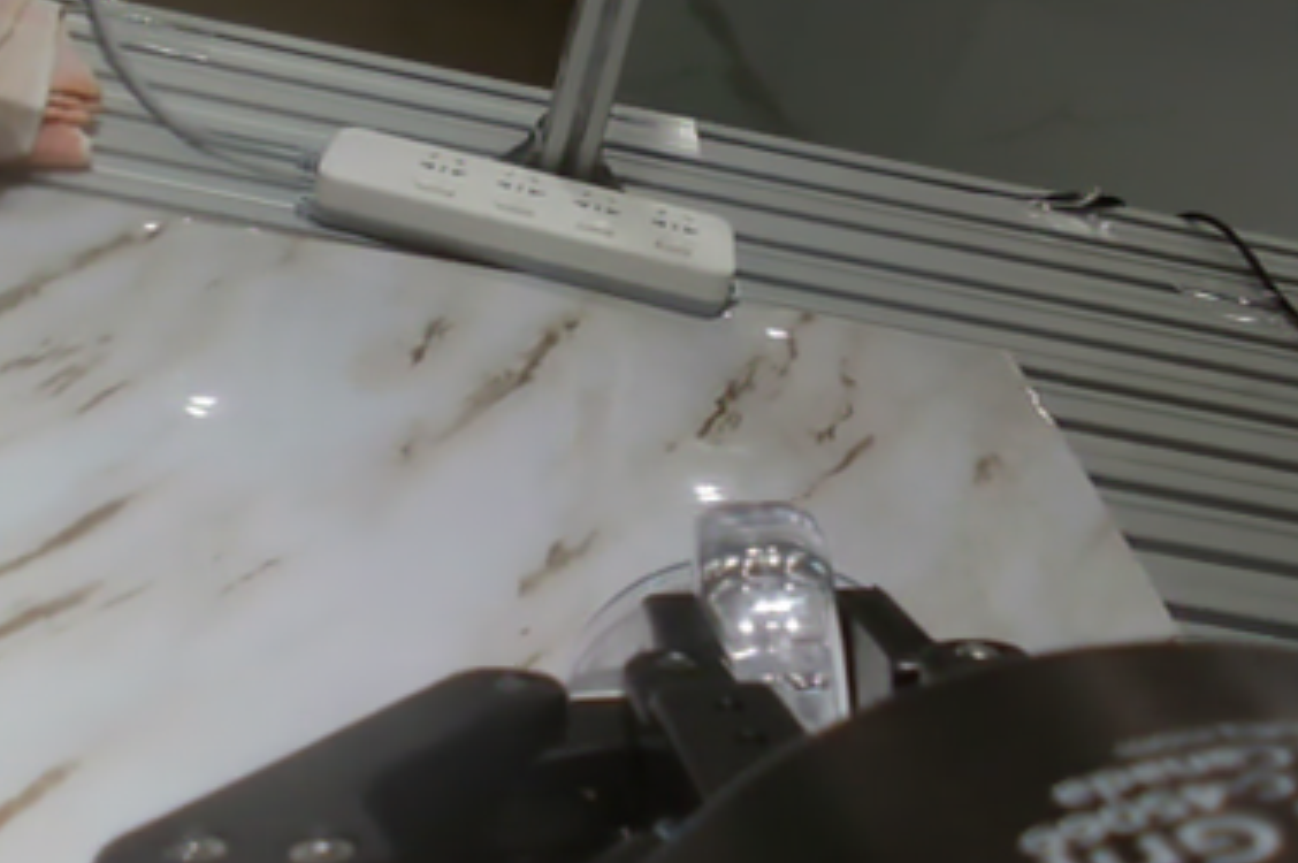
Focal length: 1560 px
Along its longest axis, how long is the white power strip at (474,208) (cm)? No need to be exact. 22 centimetres.
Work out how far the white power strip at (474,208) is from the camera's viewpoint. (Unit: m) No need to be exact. 0.80 metres.
